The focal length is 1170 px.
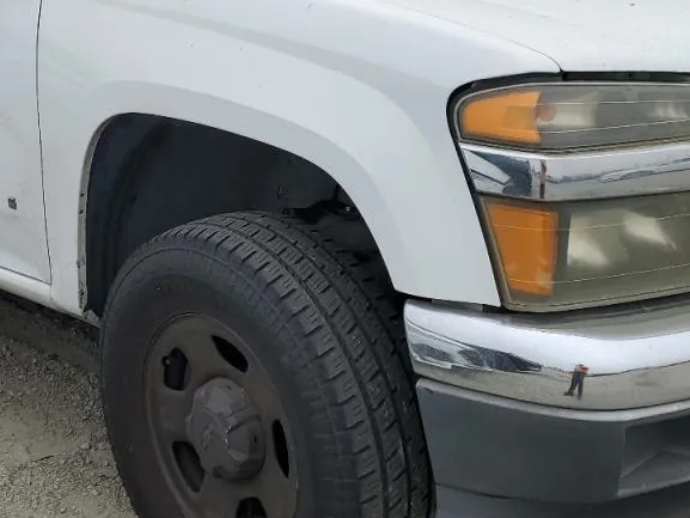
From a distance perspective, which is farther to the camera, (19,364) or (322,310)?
(19,364)

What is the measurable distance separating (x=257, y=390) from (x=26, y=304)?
199 centimetres

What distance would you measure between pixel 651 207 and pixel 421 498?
63cm

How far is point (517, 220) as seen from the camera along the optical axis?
1.82 m

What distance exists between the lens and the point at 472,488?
1.94m

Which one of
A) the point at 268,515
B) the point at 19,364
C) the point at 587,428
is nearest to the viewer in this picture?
the point at 587,428

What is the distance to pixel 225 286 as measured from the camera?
6.84 feet

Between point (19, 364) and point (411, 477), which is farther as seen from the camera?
point (19, 364)

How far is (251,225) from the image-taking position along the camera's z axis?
85.8 inches

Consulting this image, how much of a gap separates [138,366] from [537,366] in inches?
34.6

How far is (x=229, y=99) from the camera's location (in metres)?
2.09

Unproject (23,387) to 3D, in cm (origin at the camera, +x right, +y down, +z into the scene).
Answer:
(-93, 37, 335)

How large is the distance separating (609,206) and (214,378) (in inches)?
32.2

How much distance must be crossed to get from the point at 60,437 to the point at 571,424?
1685 mm

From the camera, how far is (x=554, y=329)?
1.84m

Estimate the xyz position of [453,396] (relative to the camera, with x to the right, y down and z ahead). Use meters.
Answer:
(0.17, 0.21, 1.88)

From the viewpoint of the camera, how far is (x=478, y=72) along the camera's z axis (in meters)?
1.81

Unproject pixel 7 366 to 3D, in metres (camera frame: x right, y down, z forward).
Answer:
(-1.01, 0.32, 3.46)

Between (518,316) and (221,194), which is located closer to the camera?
(518,316)

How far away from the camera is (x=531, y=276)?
1833 millimetres

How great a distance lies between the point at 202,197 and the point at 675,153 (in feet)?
3.62

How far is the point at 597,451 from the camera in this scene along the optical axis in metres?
1.82

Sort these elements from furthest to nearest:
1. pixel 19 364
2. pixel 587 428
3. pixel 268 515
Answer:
pixel 19 364 → pixel 268 515 → pixel 587 428
